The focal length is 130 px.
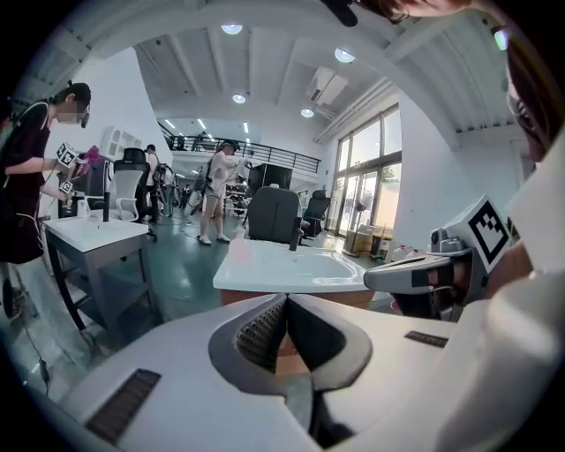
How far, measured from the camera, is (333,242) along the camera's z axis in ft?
12.16

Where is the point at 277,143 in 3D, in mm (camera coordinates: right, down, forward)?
(-337, -4134, 5892)

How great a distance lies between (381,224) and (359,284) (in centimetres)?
360.4

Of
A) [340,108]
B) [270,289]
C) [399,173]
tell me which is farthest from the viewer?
[340,108]

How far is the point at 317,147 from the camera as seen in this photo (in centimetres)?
621.4

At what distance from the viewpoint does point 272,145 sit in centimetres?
587.1

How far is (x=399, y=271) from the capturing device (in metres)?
0.12

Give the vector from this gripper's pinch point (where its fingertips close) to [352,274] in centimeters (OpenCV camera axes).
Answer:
(28.5, 14.7, 41.1)

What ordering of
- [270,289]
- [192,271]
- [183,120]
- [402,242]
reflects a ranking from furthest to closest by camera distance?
[183,120] > [402,242] > [192,271] > [270,289]

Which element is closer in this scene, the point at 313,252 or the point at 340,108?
the point at 313,252

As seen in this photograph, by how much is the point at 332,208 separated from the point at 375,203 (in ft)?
7.33

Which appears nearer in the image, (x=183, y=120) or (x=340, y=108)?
(x=340, y=108)

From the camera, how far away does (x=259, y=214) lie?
3.351 ft

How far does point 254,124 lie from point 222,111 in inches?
72.12

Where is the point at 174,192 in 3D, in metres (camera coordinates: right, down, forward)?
(-3.182, -1.035, 3.146)

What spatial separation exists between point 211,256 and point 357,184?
4.70m

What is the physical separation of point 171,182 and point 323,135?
652.9 cm

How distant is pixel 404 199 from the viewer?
223.8 centimetres

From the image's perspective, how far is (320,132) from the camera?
5.86 m

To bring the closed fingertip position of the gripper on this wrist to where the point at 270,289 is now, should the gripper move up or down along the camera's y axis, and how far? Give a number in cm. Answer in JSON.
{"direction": "down", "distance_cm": 11.6}

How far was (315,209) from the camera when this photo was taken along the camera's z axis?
2.28 m

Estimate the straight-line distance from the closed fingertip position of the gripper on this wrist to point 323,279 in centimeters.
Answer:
36.9

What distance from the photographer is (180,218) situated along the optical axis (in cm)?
322.4

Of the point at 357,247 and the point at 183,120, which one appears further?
the point at 183,120

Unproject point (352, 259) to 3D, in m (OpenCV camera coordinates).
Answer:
(1.293, 0.614, 2.338)

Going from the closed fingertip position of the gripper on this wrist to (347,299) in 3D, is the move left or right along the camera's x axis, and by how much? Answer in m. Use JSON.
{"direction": "right", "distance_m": 0.226}

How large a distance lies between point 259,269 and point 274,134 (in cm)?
713.1
